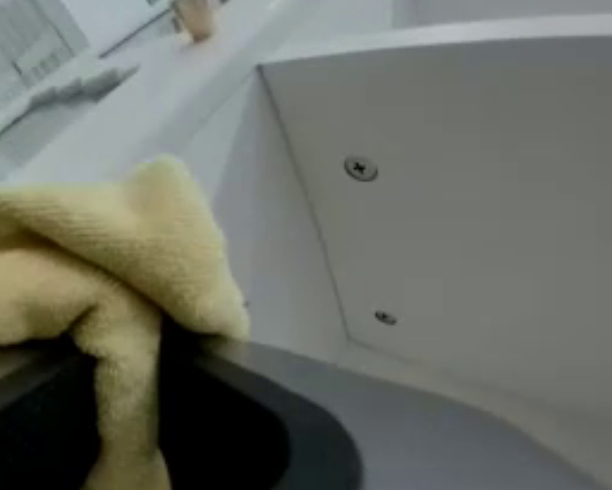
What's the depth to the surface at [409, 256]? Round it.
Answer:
20 cm
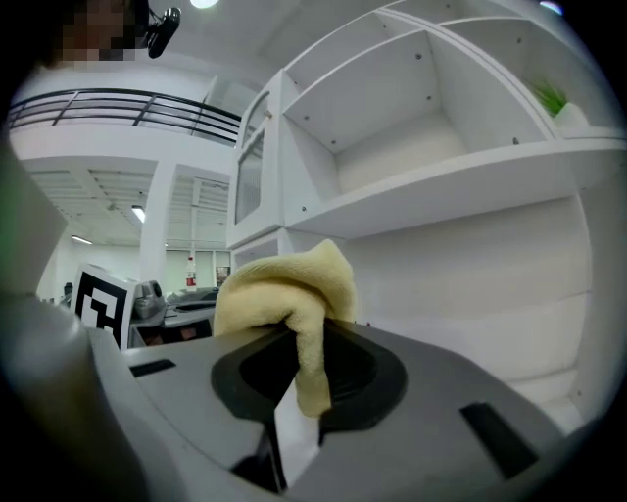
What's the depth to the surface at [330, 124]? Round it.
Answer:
35 cm
